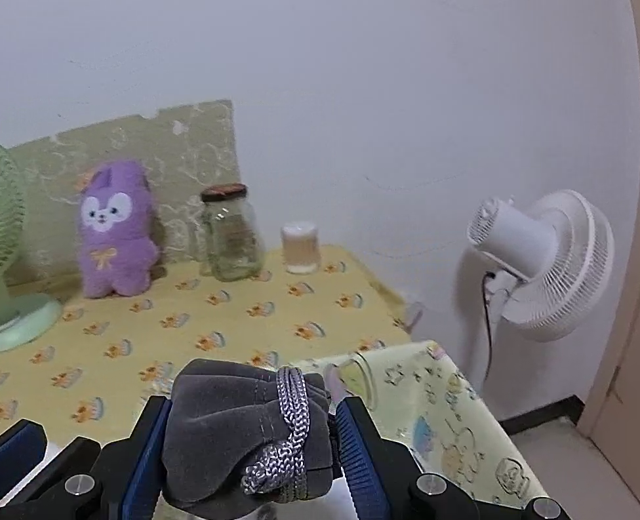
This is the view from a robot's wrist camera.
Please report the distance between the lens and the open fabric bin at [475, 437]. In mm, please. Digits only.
195
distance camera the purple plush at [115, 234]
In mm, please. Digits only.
558
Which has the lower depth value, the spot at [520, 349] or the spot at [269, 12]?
spot at [269, 12]
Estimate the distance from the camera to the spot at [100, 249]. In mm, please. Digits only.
554
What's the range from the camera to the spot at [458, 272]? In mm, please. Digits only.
839
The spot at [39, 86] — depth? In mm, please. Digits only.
531
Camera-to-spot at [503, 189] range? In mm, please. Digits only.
795
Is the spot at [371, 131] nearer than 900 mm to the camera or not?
yep
